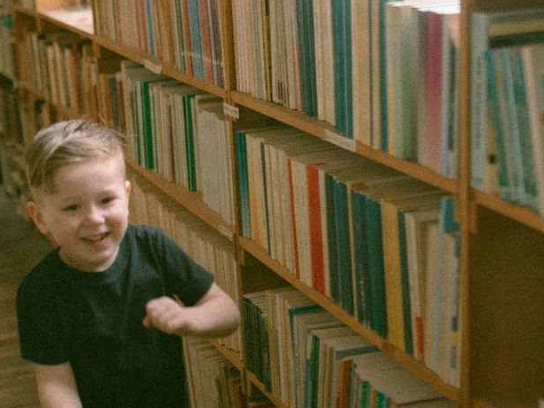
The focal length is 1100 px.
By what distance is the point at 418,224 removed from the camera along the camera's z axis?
201 cm

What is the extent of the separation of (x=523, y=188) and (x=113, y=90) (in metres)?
2.53

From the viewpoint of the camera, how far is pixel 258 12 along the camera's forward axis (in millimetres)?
2590

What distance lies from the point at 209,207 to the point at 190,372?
0.65 m

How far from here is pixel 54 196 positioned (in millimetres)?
2032

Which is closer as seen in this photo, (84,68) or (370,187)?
(370,187)

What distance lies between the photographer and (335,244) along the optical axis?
92.4 inches

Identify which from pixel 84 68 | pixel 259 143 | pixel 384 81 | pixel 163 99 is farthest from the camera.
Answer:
pixel 84 68

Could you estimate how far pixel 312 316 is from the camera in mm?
2597

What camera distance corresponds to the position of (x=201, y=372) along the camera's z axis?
3.34 meters

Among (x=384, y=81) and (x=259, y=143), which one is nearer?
(x=384, y=81)

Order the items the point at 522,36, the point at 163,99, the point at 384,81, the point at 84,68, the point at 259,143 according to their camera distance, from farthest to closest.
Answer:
the point at 84,68, the point at 163,99, the point at 259,143, the point at 384,81, the point at 522,36

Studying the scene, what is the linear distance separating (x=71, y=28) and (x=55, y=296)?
275cm

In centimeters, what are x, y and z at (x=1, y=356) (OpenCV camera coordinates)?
(-104, 59, 414)

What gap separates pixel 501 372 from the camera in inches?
74.4

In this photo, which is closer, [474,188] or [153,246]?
[474,188]

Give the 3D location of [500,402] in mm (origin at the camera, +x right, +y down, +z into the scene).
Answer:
(378, 331, 1874)

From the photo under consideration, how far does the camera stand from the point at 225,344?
3.10 metres

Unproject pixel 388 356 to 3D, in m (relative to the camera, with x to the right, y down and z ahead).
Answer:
(0.25, 0.32, 2.36)

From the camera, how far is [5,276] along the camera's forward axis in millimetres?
5135

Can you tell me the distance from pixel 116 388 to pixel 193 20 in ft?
4.06

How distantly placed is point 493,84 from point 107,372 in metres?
0.91

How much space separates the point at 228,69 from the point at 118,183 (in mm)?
829
